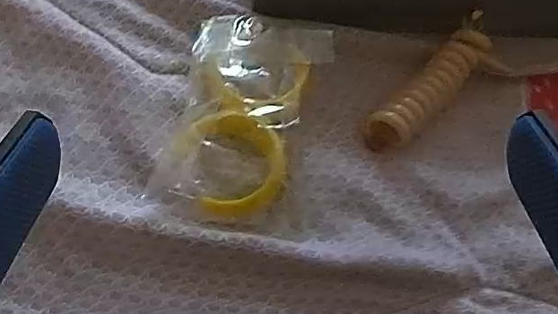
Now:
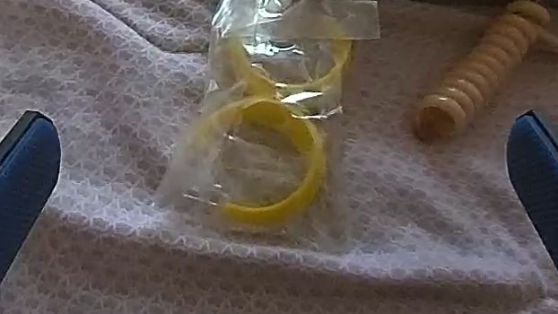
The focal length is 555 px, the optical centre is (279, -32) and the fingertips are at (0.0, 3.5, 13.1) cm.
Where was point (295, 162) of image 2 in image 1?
[260, 164]
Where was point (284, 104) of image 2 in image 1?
[251, 116]
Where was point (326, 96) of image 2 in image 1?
[286, 110]
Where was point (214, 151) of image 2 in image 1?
[193, 154]
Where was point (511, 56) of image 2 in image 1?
[454, 78]
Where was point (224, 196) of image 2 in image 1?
[202, 191]
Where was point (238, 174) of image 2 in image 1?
[213, 174]
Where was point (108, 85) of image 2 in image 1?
[106, 100]
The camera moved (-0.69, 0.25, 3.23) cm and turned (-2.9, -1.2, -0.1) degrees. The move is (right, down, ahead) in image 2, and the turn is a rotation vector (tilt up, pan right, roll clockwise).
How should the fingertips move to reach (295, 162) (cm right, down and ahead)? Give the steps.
Match in image 1: (260, 164)
Lens distortion: small
With the camera's turn undone = (260, 164) rotated by (2.9, 1.2, 0.1) degrees = (272, 133)
Disparity in y = 133 − 162 = -29 px
Pixels from centre = 133 − (-32) = 165 px
Depth = (focal length × move down − pixels from centre × move ahead) / disparity = (555 × 0.25 − 165 × 3.23) / (-29) = (138.75 − 532.95) / (-29) = -394.2 / (-29) = 13.6 cm
Right of the camera ≈ 0.4 cm
Down from the camera ≈ 5.0 cm
Offset = (right, down, depth) − fingertips = (0.4, 5.0, 13.6) − (0.0, 3.5, 13.1) = (0.4, 1.5, 0.5) cm
Between the fingers? maybe
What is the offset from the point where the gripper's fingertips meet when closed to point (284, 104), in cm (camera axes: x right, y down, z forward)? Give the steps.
Match in image 1: (251, 116)
Lens distortion: small
With the camera's turn undone = (251, 116) rotated by (2.9, 1.2, 0.1) degrees = (263, 86)
Disparity in x = 263 − 284 = -21 px
Pixels from centre = 263 − 279 = -16 px
Depth = (focal length × move right − pixels from centre × move ahead) / disparity = (555 × (-0.69) − (-16) × 3.23) / (-21) = (-382.95 − (-51.68)) / (-21) = -331.27 / (-21) = 15.8 cm
Right of the camera = (x − centre x) × depth / focal length = (284 − 279) × 15.8 / 555 = 0.1 cm
Down from the camera = (y − centre y) × depth / focal length = (104 − (-32)) × 15.8 / 555 = 3.9 cm
Offset = (right, down, depth) − fingertips = (0.1, 3.9, 15.8) − (0.0, 3.5, 13.1) = (0.1, 0.4, 2.7) cm
Between the fingers? no
